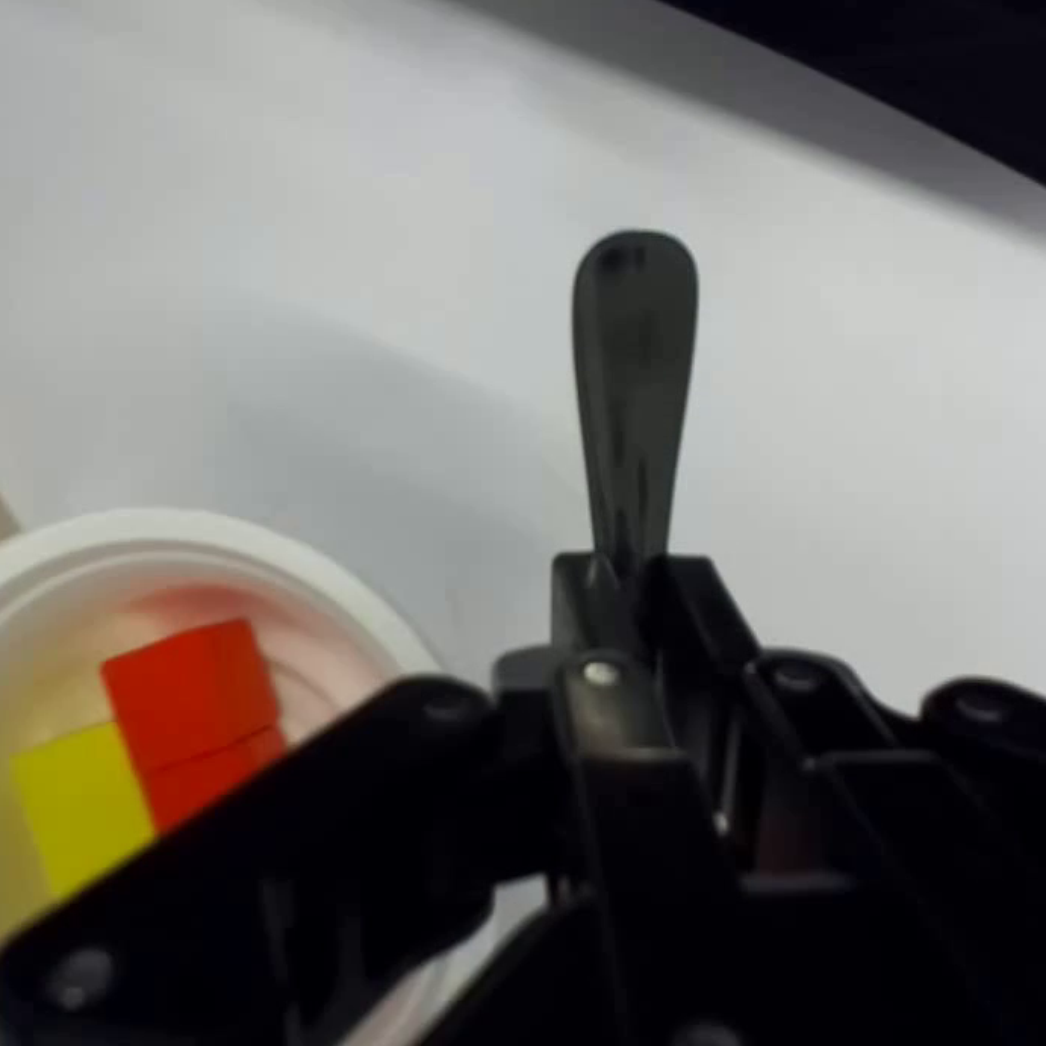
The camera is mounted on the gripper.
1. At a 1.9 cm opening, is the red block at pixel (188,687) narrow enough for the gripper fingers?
no
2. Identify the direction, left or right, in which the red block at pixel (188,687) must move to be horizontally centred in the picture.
right
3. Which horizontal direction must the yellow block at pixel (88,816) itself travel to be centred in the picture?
right
